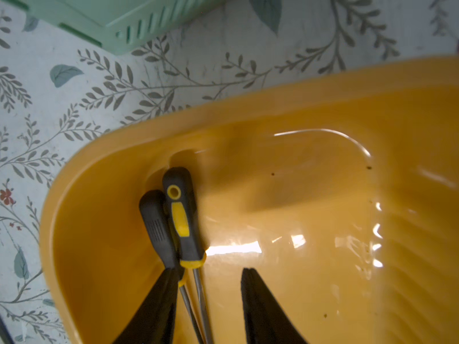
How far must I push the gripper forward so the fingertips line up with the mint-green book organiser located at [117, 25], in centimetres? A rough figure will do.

4 centimetres ahead.

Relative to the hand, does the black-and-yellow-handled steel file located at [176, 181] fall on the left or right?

Left, that's it.

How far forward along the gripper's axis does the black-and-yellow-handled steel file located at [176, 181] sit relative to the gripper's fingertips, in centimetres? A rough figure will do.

3 centimetres or so.

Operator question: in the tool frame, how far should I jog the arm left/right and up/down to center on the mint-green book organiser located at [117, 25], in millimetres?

Move 44 millimetres left and 103 millimetres up.

